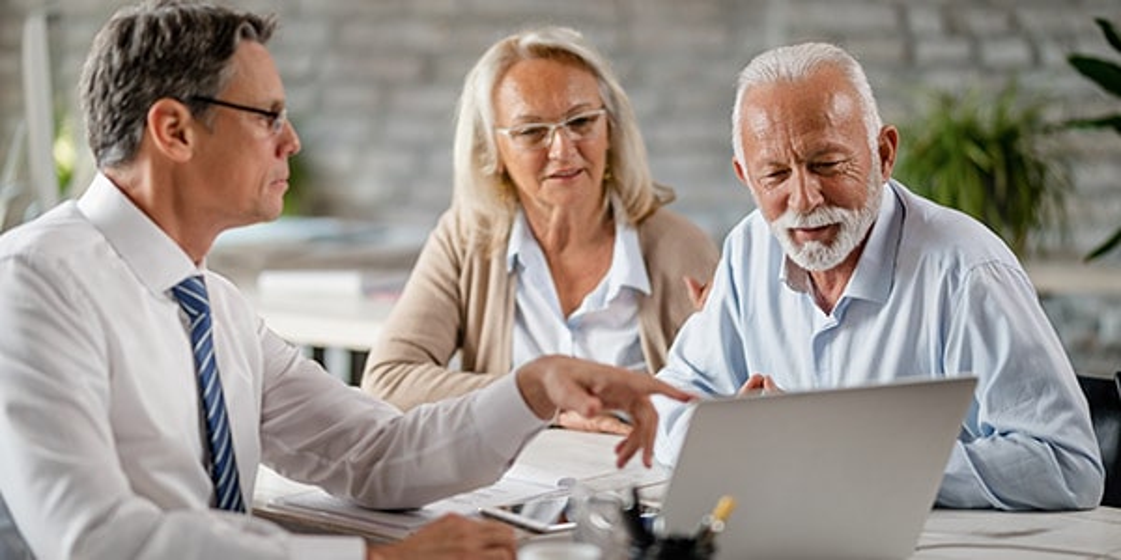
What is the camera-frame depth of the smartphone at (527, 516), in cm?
210.9
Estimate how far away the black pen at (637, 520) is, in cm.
173.4
